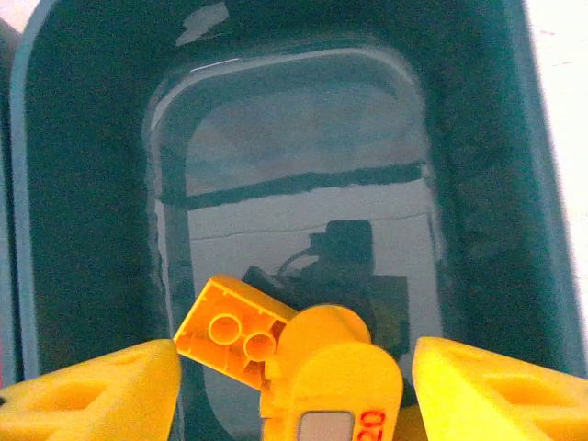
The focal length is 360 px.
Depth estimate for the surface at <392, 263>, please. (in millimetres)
166 millimetres
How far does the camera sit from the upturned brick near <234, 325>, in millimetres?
140 millimetres
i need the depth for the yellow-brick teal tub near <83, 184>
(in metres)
0.144 metres
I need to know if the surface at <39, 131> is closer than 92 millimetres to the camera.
nope
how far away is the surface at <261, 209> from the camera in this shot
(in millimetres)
175 millimetres
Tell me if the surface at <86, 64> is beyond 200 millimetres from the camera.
nope
